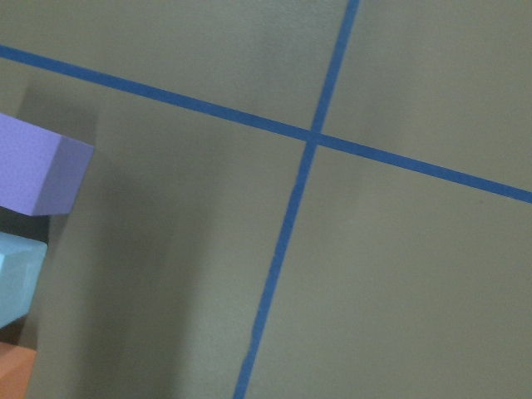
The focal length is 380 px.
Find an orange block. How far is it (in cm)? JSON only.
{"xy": [17, 359], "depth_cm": 30.1}
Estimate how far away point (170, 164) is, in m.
0.328
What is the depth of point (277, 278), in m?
0.334
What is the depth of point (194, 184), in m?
0.329
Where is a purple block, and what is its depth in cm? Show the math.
Location: (43, 164)
Opposite edges: (18, 212), (47, 130)
Apparent size = √((47 - 18)² + (212 - 130)²) = 87 px
Actual size ≈ 5.9 cm
Distance from the camera = focal length · actual size / apparent size = 380 · 5.9 / 87 = 25.8 cm
